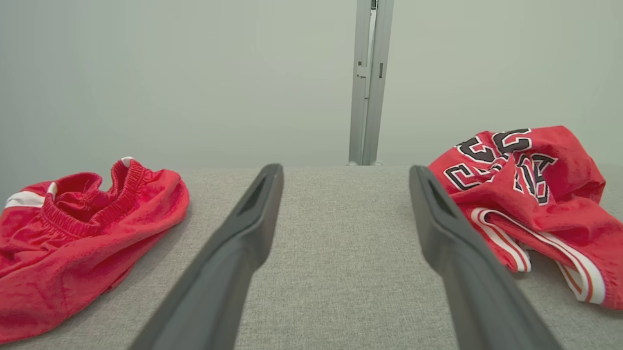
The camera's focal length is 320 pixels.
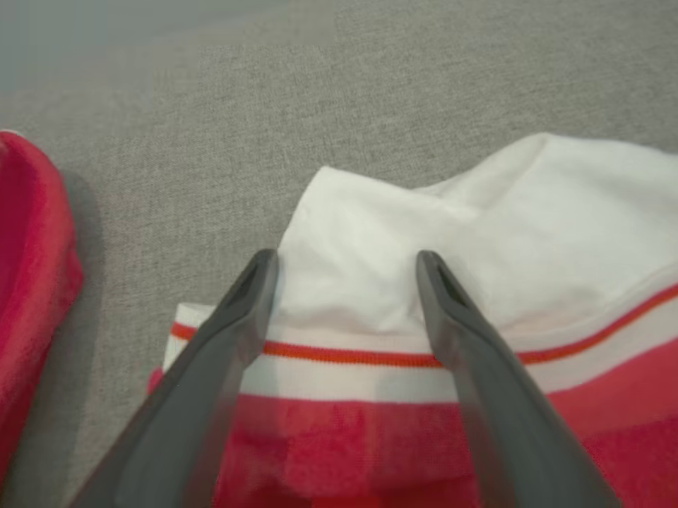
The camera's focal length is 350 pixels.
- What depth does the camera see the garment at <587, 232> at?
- 10.6 cm
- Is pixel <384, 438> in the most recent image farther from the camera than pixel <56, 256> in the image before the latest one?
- Nope
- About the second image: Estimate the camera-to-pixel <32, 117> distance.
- 18.3 cm
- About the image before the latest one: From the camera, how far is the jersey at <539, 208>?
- 30.7 cm
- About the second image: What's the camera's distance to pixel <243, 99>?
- 16.0 cm
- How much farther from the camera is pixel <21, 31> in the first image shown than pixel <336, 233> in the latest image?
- 55.9 cm
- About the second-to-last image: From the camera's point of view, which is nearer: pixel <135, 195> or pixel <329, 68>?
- Pixel <135, 195>
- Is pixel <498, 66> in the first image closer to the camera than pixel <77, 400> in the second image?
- Nope
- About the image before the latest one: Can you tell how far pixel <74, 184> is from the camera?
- 35.1 cm
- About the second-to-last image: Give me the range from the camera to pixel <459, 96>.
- 77.3 cm
